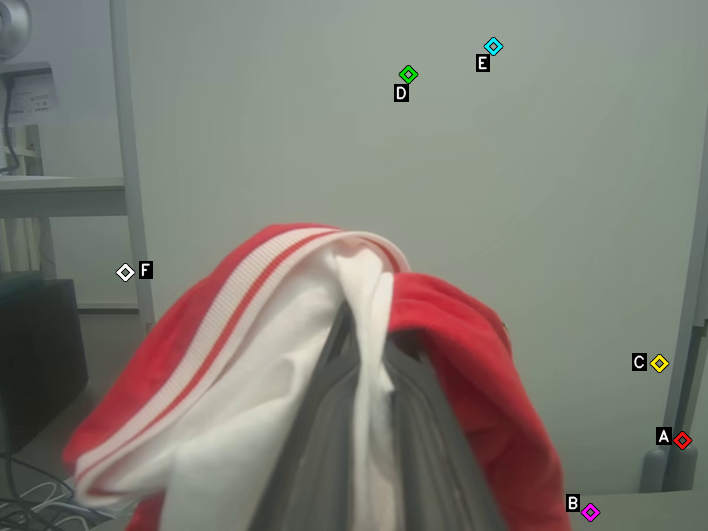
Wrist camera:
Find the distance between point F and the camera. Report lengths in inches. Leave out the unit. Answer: 96.7
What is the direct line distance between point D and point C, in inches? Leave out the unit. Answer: 26.6
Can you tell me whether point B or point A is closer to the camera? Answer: point B
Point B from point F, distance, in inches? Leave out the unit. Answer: 108.1
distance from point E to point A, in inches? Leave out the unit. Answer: 32.0
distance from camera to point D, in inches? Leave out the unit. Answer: 22.4
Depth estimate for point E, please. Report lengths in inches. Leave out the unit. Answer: 21.9
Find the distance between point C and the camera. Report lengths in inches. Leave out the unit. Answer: 24.1
